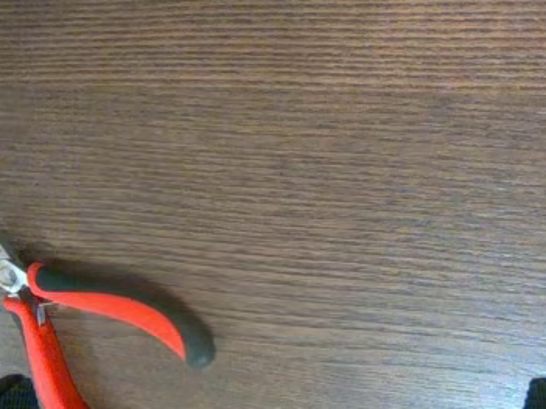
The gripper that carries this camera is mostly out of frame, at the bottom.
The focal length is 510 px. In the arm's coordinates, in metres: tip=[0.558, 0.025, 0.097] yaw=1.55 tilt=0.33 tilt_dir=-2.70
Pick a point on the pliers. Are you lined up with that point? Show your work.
Pliers: pixel (36, 285)
Going straight down, the gripper lands at: (316, 271)
Error right in the image: about -0.113 m
Error up in the image: about -0.008 m
Image right, in the arm's axes = (cos(yaw), sin(yaw)) = (cos(1.55), sin(1.55)) = (0.021, 1.000)
Image up, in the arm's axes = (-sin(yaw), cos(yaw)) = (-1.000, 0.021)
Move = error right * image right + error up * image up = -0.113 * (0.021, 1.000) + (-0.008) * (-1.000, 0.021) = (0.006, -0.113) m
Goal = tip + move = (0.558, 0.025) + (0.006, -0.113) = (0.564, -0.088) m
Length of the move = sqrt(0.006^2 + (-0.113)^2) = 0.113 m
Lined up (within 0.02 m)? 0.113 >= 0.02, so no
